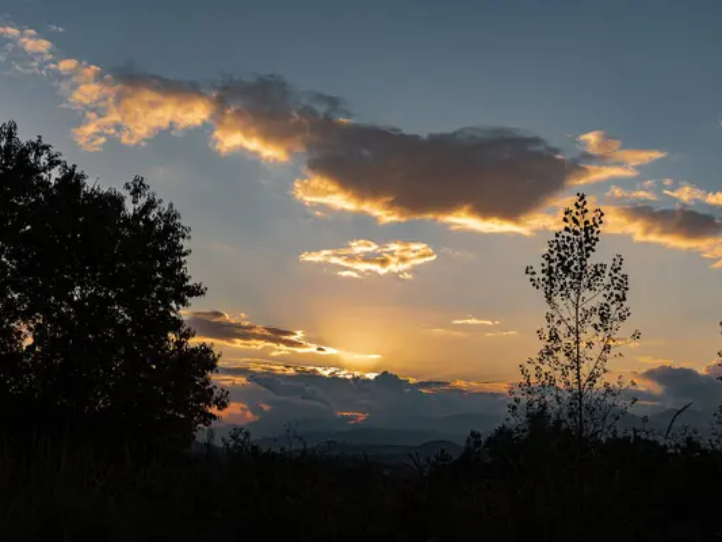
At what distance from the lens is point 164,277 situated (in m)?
38.9

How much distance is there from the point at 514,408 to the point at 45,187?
25.5 meters

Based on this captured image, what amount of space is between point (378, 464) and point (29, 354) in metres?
31.8

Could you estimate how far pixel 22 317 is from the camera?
116 feet

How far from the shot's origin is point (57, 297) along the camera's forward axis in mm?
35492

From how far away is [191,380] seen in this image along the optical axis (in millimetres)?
38008

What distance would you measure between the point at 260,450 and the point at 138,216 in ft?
116

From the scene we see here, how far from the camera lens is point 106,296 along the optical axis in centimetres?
3684

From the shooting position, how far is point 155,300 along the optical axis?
38.1 metres

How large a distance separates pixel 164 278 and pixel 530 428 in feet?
107

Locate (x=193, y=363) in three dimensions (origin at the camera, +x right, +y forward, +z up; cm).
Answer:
(-868, 3879, -479)

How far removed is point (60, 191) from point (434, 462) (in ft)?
115

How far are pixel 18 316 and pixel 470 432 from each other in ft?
78.5

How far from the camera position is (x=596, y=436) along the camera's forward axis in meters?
9.12

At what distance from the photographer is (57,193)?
37.5 m

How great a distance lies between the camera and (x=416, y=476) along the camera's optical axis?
23.0ft

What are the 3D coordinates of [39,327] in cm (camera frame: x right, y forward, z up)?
(-1517, 3546, -266)

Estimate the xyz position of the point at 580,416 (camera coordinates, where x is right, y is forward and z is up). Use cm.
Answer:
(840, 2879, -558)
